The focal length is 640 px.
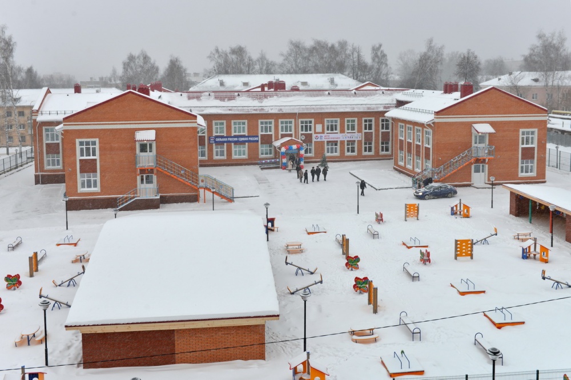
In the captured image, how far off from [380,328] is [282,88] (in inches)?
1777

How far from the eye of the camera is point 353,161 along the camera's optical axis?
5306cm

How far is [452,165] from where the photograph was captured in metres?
40.1

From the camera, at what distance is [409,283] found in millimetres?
22141

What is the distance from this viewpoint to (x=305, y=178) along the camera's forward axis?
42.1 meters

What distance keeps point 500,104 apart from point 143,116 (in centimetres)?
2190

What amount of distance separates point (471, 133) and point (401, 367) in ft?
90.6

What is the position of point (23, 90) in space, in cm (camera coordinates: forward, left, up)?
(7950, 3241, 1231)

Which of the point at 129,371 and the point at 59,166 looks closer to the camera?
the point at 129,371

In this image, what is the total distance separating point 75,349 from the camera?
56.3 feet

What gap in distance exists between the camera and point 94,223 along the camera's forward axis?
31828 mm

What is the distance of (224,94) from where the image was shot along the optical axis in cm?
5184

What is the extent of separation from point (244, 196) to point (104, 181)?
7.97 meters

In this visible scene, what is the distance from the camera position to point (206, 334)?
16.3 metres

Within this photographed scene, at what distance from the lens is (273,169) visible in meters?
49.4

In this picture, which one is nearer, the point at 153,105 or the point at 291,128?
the point at 153,105

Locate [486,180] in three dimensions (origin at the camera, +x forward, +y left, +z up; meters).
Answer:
(40.28, -12.56, 0.63)

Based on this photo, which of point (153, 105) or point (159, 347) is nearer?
point (159, 347)

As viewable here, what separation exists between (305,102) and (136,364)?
3833 centimetres

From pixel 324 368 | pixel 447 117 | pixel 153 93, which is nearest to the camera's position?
pixel 324 368

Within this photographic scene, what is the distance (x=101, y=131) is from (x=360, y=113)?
77.9 feet

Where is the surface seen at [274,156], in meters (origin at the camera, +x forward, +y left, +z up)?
(51.38, 0.84, 2.71)

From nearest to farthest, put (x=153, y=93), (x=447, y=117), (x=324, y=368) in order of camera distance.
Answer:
(x=324, y=368) < (x=447, y=117) < (x=153, y=93)
